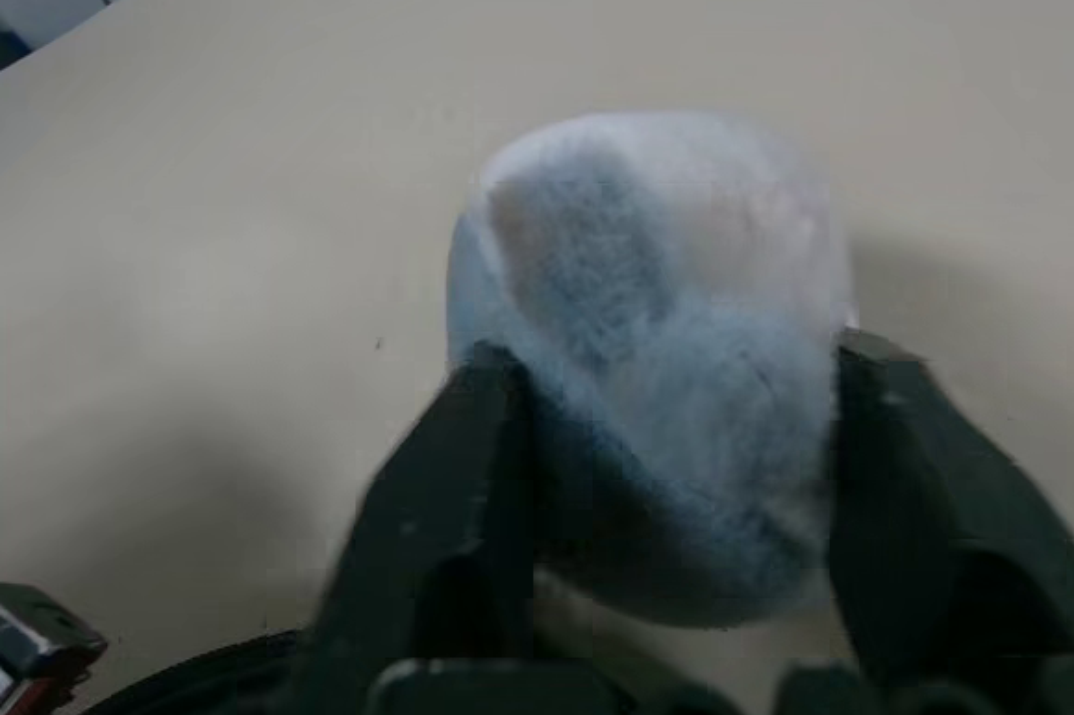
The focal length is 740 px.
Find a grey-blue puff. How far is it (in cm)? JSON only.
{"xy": [649, 330], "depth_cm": 7.2}
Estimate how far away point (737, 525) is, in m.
0.072
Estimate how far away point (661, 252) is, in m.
0.073
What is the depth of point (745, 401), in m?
0.069
